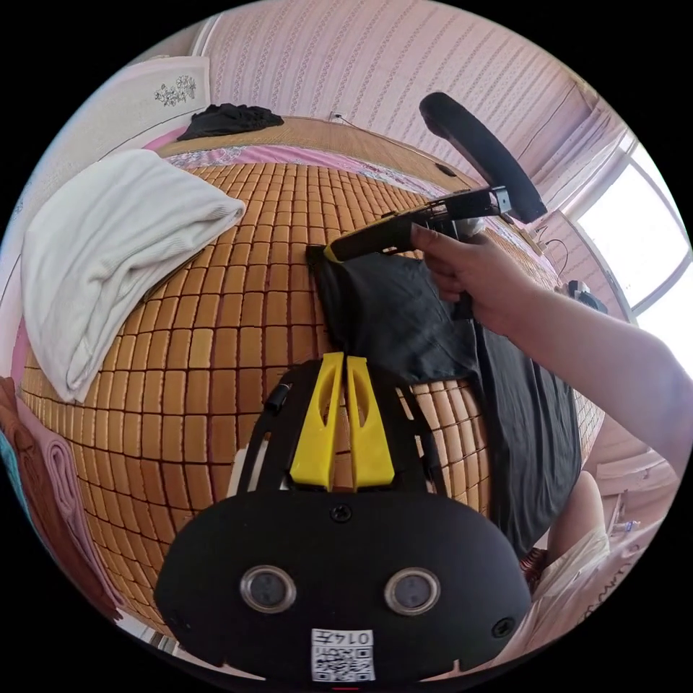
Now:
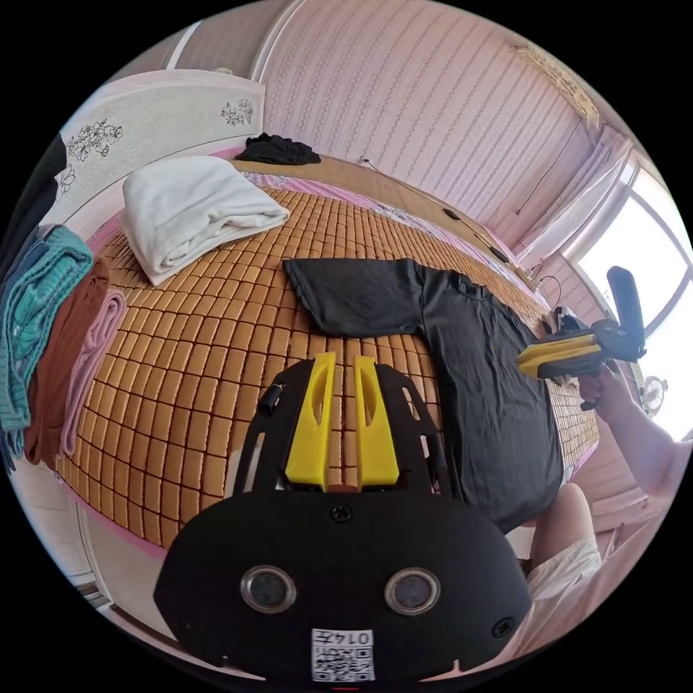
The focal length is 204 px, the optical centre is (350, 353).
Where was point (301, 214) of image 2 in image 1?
[265, 195]
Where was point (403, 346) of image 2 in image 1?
[452, 409]
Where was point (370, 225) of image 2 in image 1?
[367, 197]
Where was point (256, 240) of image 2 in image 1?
[200, 262]
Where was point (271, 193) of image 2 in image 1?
[219, 175]
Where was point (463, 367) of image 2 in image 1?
[511, 407]
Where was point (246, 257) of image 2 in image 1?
[187, 306]
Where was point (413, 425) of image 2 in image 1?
on the gripper
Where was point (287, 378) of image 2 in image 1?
on the gripper
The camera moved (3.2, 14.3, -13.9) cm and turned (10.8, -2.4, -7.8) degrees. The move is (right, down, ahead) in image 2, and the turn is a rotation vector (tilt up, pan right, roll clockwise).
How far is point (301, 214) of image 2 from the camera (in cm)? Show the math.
Match in image 1: (265, 195)
Lens distortion: too large to triangulate
Estimated depth ~ 49.3 cm
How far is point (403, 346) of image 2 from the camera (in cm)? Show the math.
Match in image 1: (452, 409)
Lens distortion: too large to triangulate
Estimated depth ~ 35.1 cm
